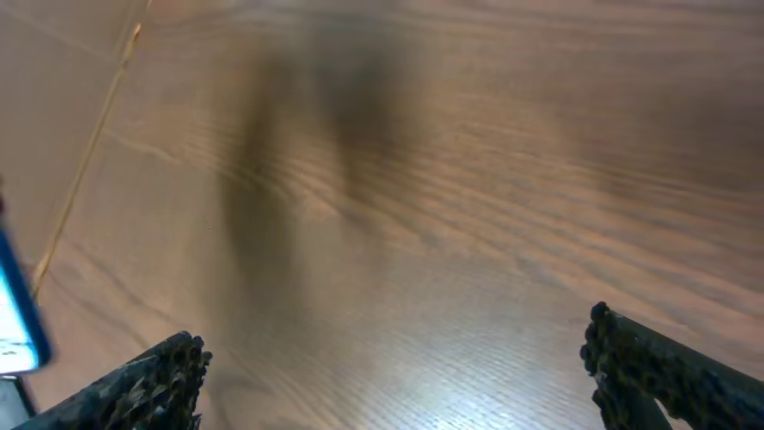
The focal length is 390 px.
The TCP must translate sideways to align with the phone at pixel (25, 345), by 14 cm left.
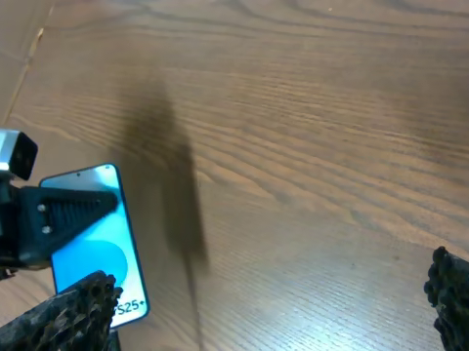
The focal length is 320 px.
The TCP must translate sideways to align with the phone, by 15 cm left.
